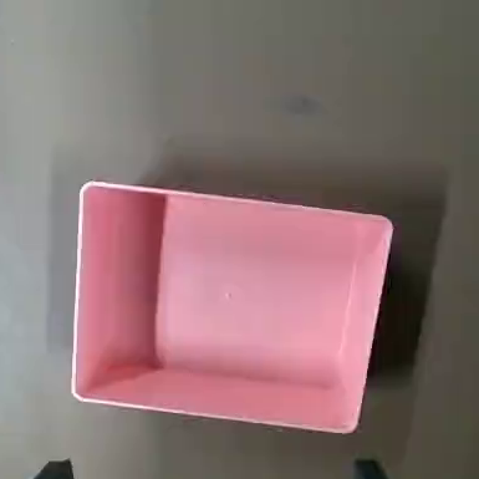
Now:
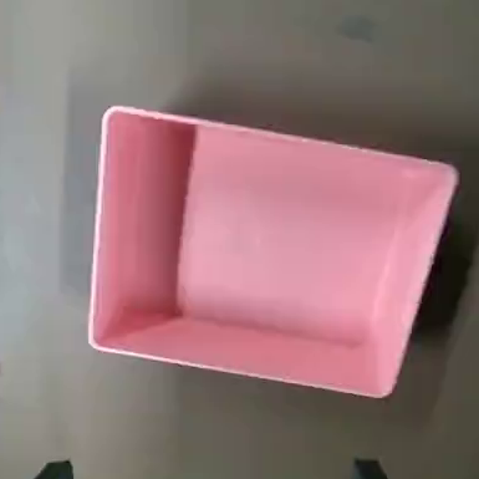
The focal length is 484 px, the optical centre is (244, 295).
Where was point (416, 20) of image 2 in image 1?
[351, 97]
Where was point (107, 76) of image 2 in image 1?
[86, 156]
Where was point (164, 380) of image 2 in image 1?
[149, 428]
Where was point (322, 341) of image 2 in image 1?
[294, 384]
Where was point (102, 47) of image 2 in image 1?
[81, 132]
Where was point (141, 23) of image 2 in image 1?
[114, 110]
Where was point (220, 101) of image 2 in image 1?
[187, 173]
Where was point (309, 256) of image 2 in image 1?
[275, 306]
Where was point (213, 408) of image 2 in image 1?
[195, 456]
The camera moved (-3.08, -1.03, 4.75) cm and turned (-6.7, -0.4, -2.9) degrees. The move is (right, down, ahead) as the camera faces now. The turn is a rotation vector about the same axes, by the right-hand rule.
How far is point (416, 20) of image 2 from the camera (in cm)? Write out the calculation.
In image 1: (351, 97)
Lens distortion: small
Corrected for the turn = (351, 97) rotated by (6.7, 0.4, 2.9) degrees = (373, 33)
Shift in x = 373 − 416 = -43 px
Pixels from centre = 373 − 244 = 129 px
Depth = (focal length × move right − pixels from centre × move ahead) ÷ shift = (484 × (-3.08) − 129 × 4.75) ÷ (-43) = (-1490.72 − 612.75) ÷ (-43) = -2103.47 ÷ (-43) = 48.9 cm
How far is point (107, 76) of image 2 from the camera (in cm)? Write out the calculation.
In image 1: (86, 156)
Lens distortion: small
Corrected for the turn = (86, 156) rotated by (6.7, 0.4, 2.9) degrees = (92, 85)
Shift in x = 92 − 107 = -15 px
Pixels from centre = 92 − 244 = -152 px
Depth = (focal length × move right − pixels from centre × move ahead) ÷ shift = (484 × (-3.08) − (-152) × 4.75) ÷ (-15) = (-1490.72 − (-722)) ÷ (-15) = -768.72 ÷ (-15) = 51.2 cm
